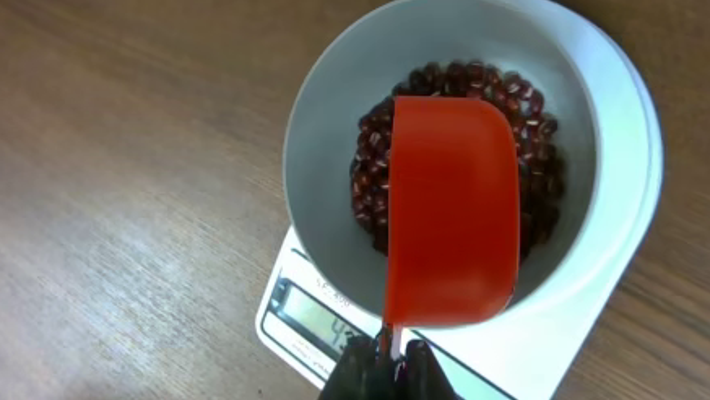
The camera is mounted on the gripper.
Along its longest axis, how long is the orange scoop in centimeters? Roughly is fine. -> 4
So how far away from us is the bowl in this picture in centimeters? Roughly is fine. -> 21
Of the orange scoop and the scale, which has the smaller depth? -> orange scoop
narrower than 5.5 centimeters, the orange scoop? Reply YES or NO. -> YES
